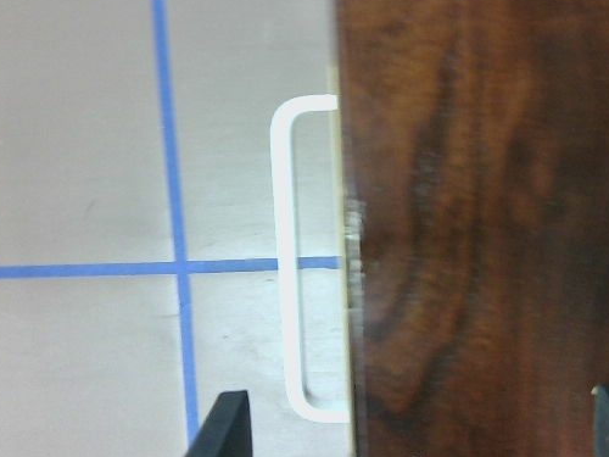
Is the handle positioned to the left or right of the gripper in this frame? Left
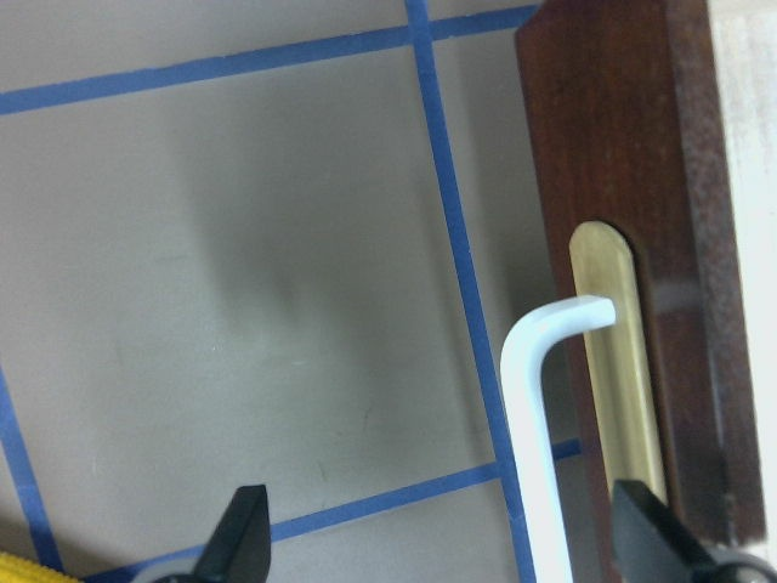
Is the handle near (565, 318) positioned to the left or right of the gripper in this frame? Right
